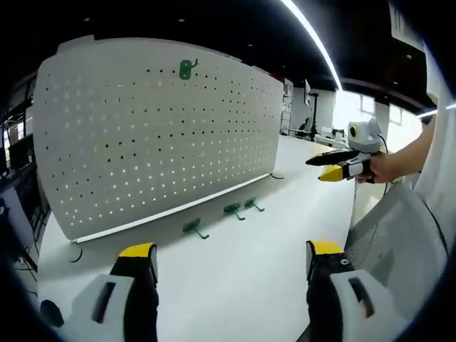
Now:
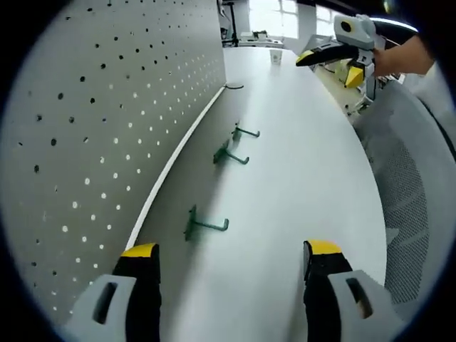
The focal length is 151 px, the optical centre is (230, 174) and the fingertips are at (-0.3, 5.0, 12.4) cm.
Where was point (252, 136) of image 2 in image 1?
[257, 210]
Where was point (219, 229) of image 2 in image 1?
[201, 237]
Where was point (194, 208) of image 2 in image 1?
[198, 220]
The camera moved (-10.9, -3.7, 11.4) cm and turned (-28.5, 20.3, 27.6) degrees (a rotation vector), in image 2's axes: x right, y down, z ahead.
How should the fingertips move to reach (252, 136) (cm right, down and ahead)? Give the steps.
In image 1: (257, 210)
Lens distortion: small
Without the rotation = (257, 210) rotated by (28.5, -20.3, -27.6) degrees = (199, 132)
Parallax in x = 199 − 252 = -53 px
Pixels from centre = 199 − 230 = -31 px
Depth = (focal length × move right − pixels from centre × move ahead) / parallax = (151 × (-10.9) − (-31) × 11.4) / (-53) = (-1645.9 − (-353.4)) / (-53) = -1292.5 / (-53) = 24.4 cm
Right of the camera ≈ 3.7 cm
Down from the camera ≈ -6.3 cm
Offset = (right, down, depth) − fingertips = (3.7, -6.3, 24.4) − (-0.3, 5.0, 12.4) = (4.0, -11.3, 12.0) cm
Between the fingers? no
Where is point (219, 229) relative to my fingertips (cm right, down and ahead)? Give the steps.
In image 1: (201, 237)
Lens distortion: small
Without the rotation = (201, 237) rotated by (28.5, -20.3, -27.6) degrees = (163, 182)
Parallax in x = 163 − 219 = -56 px
Pixels from centre = 163 − 230 = -67 px
Depth = (focal length × move right − pixels from centre × move ahead) / parallax = (151 × (-10.9) − (-67) × 11.4) / (-56) = (-1645.9 − (-763.8)) / (-56) = -882.1 / (-56) = 15.8 cm
Right of the camera ≈ -1.2 cm
Down from the camera ≈ 6.1 cm
Offset = (right, down, depth) − fingertips = (-1.2, 6.1, 15.8) − (-0.3, 5.0, 12.4) = (-0.9, 1.1, 3.4) cm
Between the fingers? no
